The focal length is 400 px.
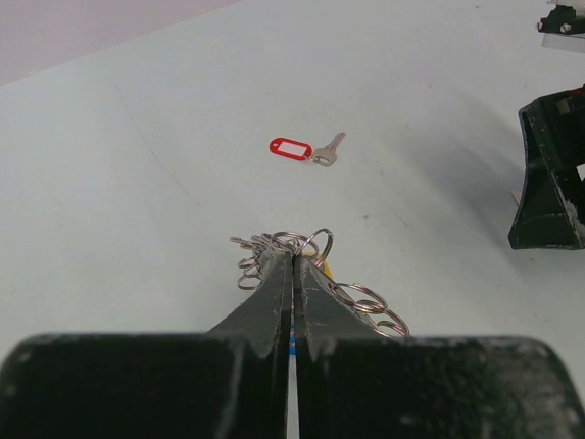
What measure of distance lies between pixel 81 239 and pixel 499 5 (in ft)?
2.070

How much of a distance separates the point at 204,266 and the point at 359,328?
288 millimetres

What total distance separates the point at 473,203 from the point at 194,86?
1.194 feet

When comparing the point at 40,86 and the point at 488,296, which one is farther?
the point at 40,86

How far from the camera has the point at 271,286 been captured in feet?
0.369

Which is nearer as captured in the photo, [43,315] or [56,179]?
[43,315]

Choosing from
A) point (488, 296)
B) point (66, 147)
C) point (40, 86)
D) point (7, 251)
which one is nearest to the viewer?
point (488, 296)

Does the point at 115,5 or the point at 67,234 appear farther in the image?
the point at 115,5

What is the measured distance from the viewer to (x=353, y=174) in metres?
0.405

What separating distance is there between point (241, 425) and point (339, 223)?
334 mm

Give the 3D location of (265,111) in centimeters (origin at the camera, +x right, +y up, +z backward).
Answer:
(-3.1, 12.8, -47.3)

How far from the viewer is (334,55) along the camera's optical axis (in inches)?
20.83

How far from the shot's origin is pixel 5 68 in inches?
21.25

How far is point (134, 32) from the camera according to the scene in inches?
23.08

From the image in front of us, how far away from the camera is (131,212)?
0.399 meters

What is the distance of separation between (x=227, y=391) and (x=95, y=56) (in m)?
0.654

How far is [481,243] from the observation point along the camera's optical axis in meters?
0.346

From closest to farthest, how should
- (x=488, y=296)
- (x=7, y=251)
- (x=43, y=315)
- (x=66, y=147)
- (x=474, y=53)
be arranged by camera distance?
1. (x=488, y=296)
2. (x=43, y=315)
3. (x=7, y=251)
4. (x=66, y=147)
5. (x=474, y=53)

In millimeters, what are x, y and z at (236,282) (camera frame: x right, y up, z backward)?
(-48, -54, -344)

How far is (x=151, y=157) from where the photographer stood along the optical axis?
0.444 metres

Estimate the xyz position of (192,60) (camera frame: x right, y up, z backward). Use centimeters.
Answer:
(-13.7, 21.8, -54.8)

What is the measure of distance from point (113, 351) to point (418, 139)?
16.97 inches

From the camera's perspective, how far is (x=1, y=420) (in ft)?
0.102
